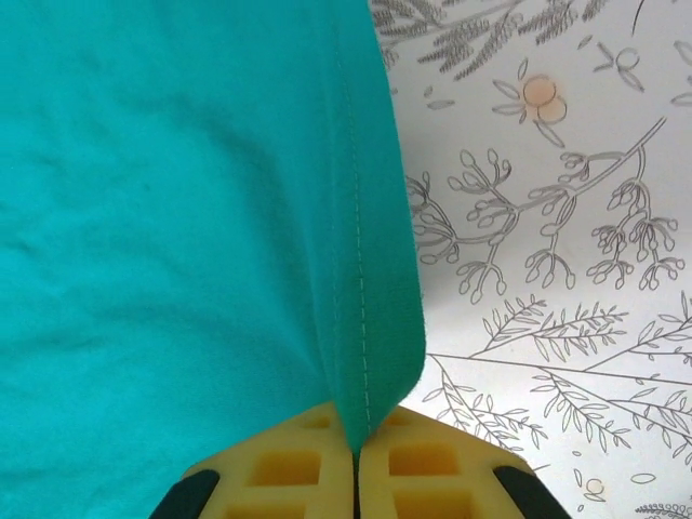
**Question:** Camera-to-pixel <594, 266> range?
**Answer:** 5.7 inches.

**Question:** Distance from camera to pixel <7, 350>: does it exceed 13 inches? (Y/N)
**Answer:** N.

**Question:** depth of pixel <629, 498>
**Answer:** 5.9 inches.

